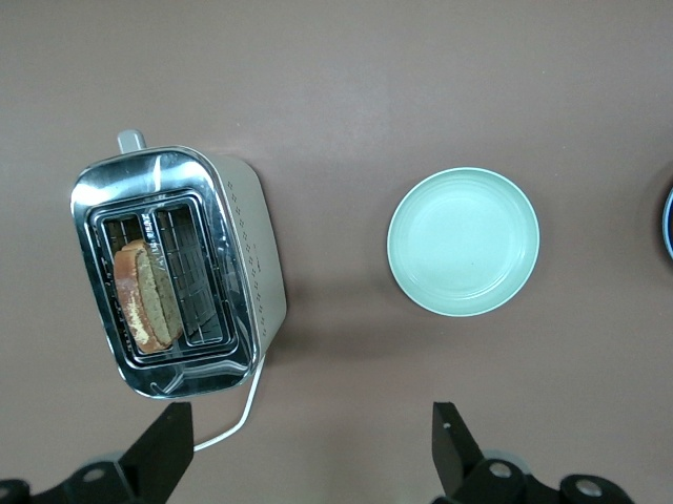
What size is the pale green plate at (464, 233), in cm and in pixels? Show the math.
Real size ≈ 19.8 cm
Edge pixels: (387, 242), (538, 242)
Size in the image = 538 - 387 = 151 px
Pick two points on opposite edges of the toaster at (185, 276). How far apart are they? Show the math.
Real size ≈ 24.2 cm
Edge pixels: (153, 148), (215, 389)
Size in the image = √((215 - 153)² + (389 - 148)²) = 249 px
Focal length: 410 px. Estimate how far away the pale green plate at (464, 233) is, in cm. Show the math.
Depth = focal length × real size / size in the image = 410 × 19.8 / 151 = 53.8 cm
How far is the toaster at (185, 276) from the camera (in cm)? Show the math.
Depth = focal length × real size / size in the image = 410 × 24.2 / 249 = 39.8 cm
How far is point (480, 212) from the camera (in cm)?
54.2
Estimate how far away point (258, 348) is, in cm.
41.0
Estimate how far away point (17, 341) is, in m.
0.606
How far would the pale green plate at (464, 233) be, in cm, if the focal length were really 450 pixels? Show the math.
Depth = focal length × real size / size in the image = 450 × 19.8 / 151 = 59.0 cm
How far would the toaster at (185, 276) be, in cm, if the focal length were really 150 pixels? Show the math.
Depth = focal length × real size / size in the image = 150 × 24.2 / 249 = 14.6 cm
